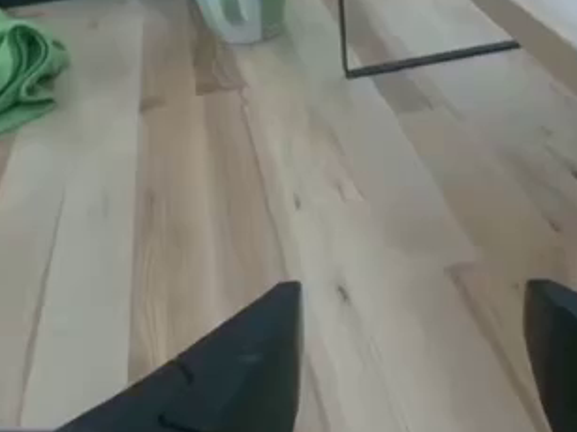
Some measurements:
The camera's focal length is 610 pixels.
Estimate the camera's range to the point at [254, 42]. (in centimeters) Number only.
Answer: 54.2
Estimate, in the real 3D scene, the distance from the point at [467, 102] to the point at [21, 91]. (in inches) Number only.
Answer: 13.1
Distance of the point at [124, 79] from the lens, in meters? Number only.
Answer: 0.516
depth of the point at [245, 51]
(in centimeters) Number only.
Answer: 53.0
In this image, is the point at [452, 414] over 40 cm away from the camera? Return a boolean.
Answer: false
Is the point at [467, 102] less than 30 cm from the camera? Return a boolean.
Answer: false
